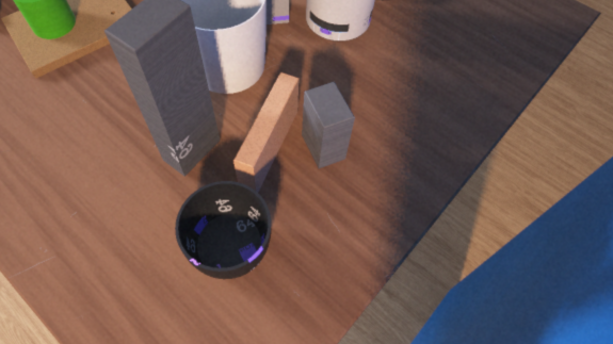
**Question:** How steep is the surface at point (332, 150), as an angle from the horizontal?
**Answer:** ~90 deg

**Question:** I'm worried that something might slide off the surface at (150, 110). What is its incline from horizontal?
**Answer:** ~90 deg

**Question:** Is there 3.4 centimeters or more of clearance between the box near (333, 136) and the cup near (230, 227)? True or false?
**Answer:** True

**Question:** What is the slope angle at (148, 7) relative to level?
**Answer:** ~0 deg

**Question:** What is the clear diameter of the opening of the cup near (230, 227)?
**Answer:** ~6.2 centimeters

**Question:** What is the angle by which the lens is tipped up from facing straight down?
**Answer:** ~28 deg

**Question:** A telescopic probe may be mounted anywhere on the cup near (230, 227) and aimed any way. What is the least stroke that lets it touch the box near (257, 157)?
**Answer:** ~1.5 centimeters

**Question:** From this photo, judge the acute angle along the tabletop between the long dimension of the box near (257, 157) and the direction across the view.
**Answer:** ~69 deg

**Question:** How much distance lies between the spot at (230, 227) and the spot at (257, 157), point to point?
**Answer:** ~6.2 centimeters

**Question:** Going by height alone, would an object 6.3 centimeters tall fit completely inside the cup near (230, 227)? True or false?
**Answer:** False

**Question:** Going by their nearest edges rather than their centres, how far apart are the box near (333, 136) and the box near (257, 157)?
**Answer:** ~1.3 centimeters

